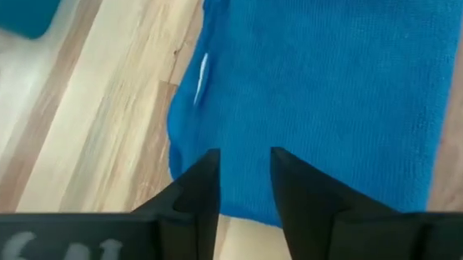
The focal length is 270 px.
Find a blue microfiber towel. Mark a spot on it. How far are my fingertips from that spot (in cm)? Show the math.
Where the fingertips would meet: pixel (243, 160), depth: about 11.0 cm
Blue microfiber towel: pixel (317, 79), depth: about 15.5 cm
Forward = object depth - fingertip depth = 15.5 - 11.0 = 4.5 cm
Right of the fingertips: about 4.7 cm
Down from the fingertips: about -3.8 cm
Total distance = sqrt(forward^2 + right^2 + down^2) = sqrt(4.5^2 + 4.7^2 + (-3.8)^2) = 7.5 cm
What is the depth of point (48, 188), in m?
0.218
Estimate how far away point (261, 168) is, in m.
0.153
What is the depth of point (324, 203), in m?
0.062
